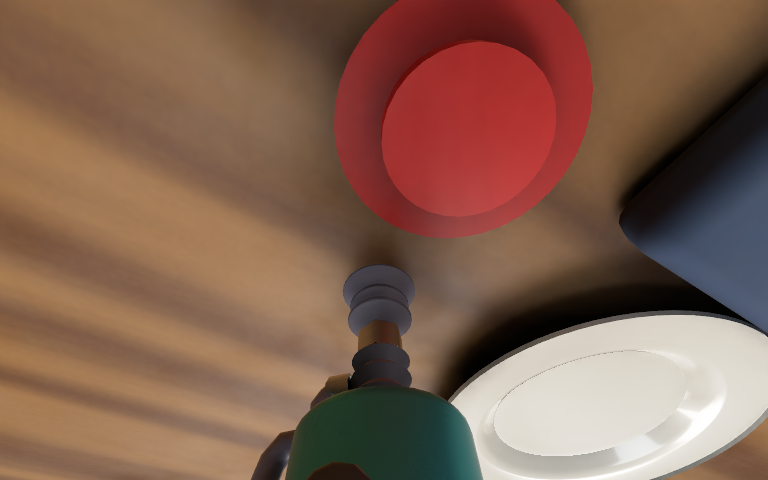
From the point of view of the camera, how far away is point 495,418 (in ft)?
0.509

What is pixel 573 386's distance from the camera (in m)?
0.144

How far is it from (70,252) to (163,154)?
0.050 m

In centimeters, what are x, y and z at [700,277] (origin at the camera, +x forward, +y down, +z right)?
(9.2, 1.0, 8.5)

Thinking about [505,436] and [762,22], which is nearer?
[762,22]

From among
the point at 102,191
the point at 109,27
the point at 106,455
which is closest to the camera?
the point at 109,27

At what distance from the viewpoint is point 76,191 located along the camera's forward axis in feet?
0.314

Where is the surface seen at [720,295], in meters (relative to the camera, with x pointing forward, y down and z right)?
(0.097, 0.016, 0.095)

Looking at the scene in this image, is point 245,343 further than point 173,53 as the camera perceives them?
Yes

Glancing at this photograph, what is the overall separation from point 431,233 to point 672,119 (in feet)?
0.225

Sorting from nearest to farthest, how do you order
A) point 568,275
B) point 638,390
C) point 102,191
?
1. point 102,191
2. point 568,275
3. point 638,390

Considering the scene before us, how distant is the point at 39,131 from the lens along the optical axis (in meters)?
0.087

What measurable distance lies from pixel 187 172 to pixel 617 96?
0.114 meters

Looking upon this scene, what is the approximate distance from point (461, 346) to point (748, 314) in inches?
3.43

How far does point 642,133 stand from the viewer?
0.298 feet

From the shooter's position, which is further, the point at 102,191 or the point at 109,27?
the point at 102,191

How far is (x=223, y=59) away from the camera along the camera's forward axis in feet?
0.259

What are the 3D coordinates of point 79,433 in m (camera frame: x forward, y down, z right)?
(0.163, 0.092, -0.145)

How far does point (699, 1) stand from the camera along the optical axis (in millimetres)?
75

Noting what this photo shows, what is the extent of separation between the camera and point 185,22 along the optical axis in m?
0.075

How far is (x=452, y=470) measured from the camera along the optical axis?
2.28 inches

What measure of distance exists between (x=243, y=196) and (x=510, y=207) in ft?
0.245

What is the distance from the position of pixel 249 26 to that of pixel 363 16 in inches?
0.99
